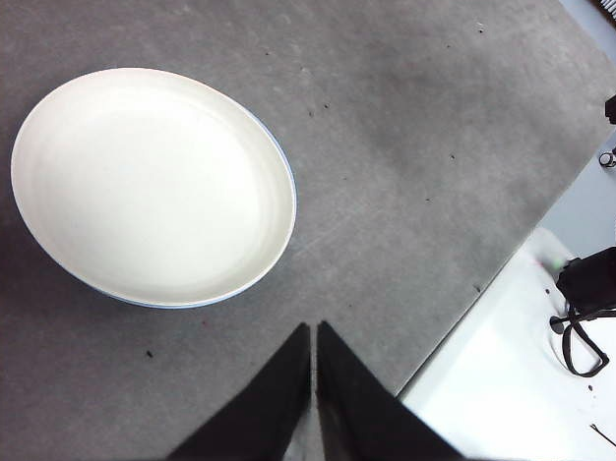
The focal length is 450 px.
Operator: How far does pixel column 275, row 259 sit from the white plate at column 151, row 184? A rough figure will do. Use a full sentence.
Robot: The distance from the white plate at column 151, row 184 to pixel column 275, row 259 is 12 cm.
Operator: Which has the larger distance to the camera, the white plate at column 151, row 184 or pixel column 480, row 85? Use a full sentence.
Robot: Of the white plate at column 151, row 184 and pixel column 480, row 85, the one sitting further away is pixel column 480, row 85.
Operator: Going by depth from the camera, is the blue plate at column 283, row 164 the nearer one relative to pixel column 471, row 12? True or false?
Robot: true
Operator: Is it more than 100 cm from the camera to pixel column 460, row 140? True or false?
Robot: false
Operator: Could you estimate how far pixel column 464, row 211 is from the camera? A rough figure will do. Use a full sentence.
Robot: From where the picture was taken, pixel column 464, row 211 is about 50 cm away.
Operator: From where this photo was taken, how far away is pixel column 275, row 259? A rough figure will do. Use a full sentence.
Robot: Seen from the camera, pixel column 275, row 259 lies at a depth of 35 cm.
